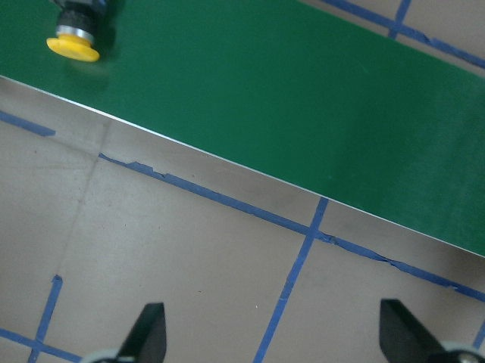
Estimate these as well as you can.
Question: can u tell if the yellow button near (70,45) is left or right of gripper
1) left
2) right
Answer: 1) left

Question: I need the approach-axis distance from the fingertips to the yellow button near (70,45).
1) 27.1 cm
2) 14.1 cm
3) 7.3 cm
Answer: 2) 14.1 cm

